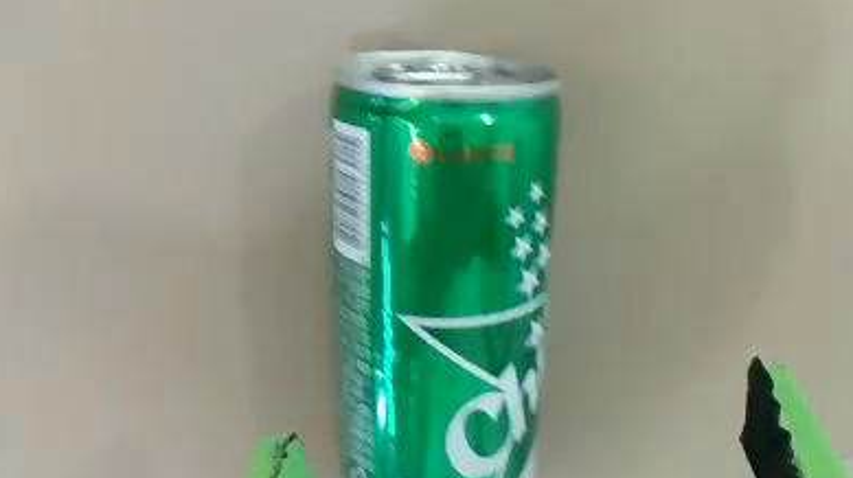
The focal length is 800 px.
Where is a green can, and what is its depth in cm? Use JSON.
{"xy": [444, 132], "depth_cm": 15.2}
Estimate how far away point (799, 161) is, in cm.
21.8
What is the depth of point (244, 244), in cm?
20.7
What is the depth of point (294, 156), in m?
0.20
